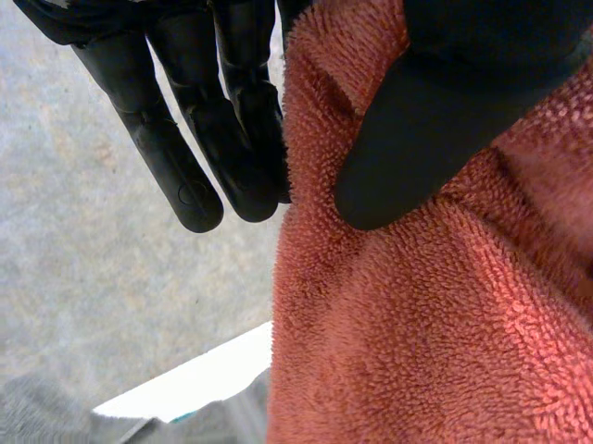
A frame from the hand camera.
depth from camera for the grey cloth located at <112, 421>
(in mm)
393

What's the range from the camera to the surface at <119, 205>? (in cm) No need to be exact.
63

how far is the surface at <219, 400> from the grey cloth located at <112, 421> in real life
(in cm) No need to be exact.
14

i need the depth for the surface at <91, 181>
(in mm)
618

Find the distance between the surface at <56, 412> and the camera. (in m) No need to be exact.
0.24

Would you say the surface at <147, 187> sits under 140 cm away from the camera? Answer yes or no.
Yes

